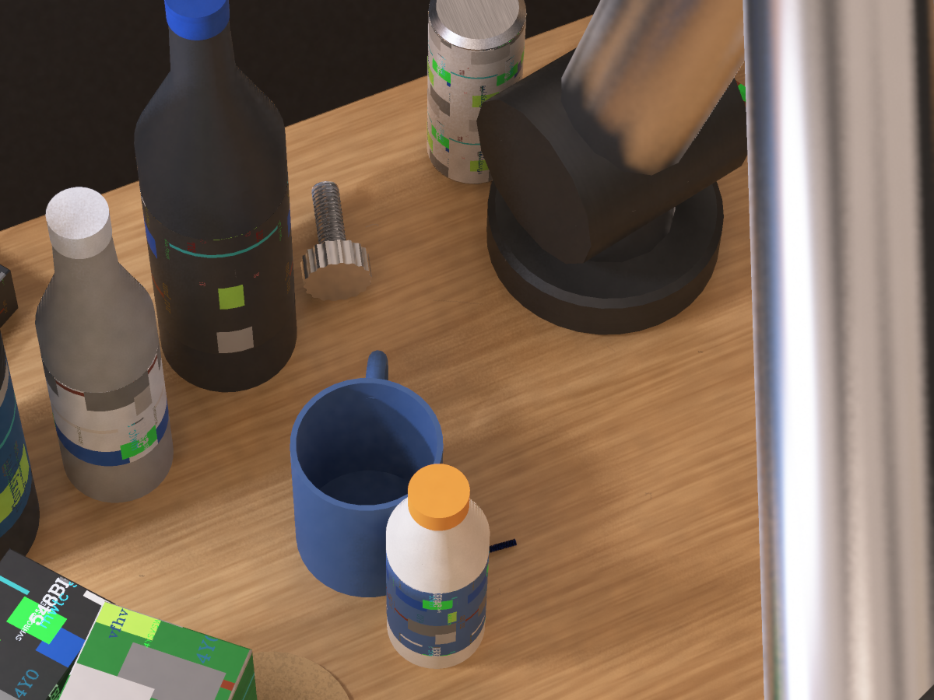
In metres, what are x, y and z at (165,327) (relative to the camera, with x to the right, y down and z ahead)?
(-0.163, -0.012, 1.565)

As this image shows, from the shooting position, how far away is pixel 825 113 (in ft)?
3.710

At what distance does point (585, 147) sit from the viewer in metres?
1.503

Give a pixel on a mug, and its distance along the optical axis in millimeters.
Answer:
(356, 466), 1557 millimeters

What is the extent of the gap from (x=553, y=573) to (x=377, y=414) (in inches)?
5.03

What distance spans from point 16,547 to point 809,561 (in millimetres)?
553

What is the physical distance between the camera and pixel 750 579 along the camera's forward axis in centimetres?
153.6

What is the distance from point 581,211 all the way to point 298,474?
205mm

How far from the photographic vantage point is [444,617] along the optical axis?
1456 mm

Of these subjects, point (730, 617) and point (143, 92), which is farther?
point (143, 92)

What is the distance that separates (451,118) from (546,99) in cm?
11.4

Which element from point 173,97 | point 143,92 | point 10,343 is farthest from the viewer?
point 143,92

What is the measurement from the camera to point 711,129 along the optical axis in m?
1.533

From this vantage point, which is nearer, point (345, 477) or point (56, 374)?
point (56, 374)

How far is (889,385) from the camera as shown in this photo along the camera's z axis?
1112 mm

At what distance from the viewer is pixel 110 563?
1.534 m

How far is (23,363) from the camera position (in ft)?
5.245

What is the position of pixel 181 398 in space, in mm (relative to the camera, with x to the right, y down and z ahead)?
(-157, 27, 1589)
